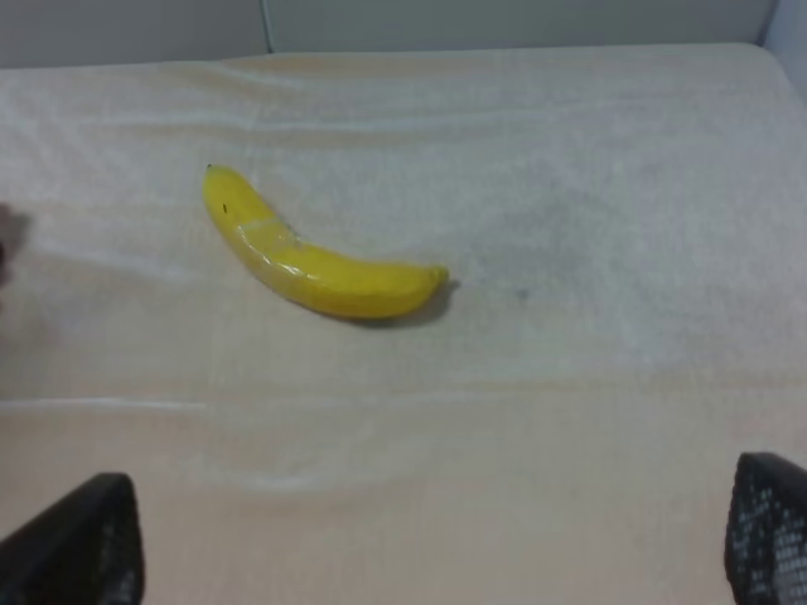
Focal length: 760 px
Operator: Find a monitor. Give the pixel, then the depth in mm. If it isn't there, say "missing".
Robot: missing
Operator: How far forward along the approach axis does the banana sit relative to the gripper's fingertips in mm? If it isn't there, say "missing".
Robot: 326 mm
